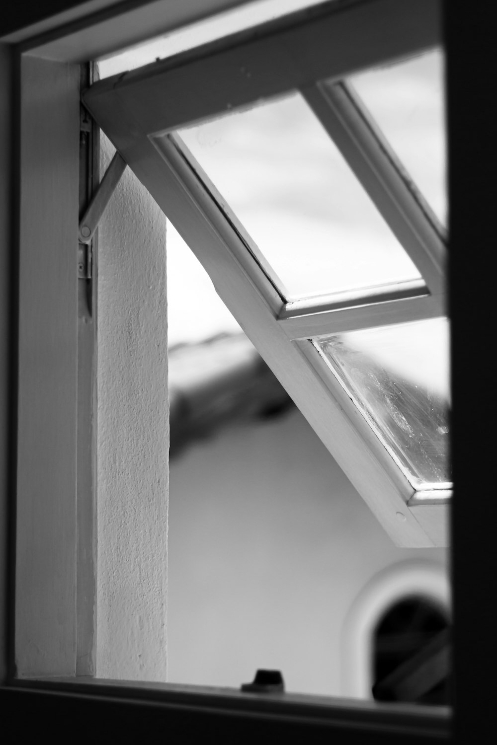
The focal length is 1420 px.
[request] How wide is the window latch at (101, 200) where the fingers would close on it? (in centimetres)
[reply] 2.0
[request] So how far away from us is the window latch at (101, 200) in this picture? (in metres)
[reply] 1.803
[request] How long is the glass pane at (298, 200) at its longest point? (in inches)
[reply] 10.8
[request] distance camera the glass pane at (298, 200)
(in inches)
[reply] 67.9
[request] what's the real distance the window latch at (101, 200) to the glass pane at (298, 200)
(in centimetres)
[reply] 26.0
